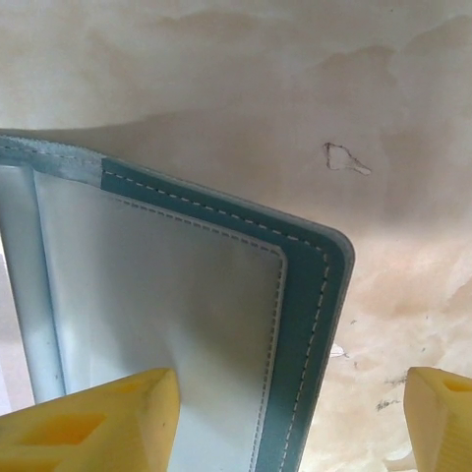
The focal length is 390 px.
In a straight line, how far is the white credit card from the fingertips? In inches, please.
3.1 inches
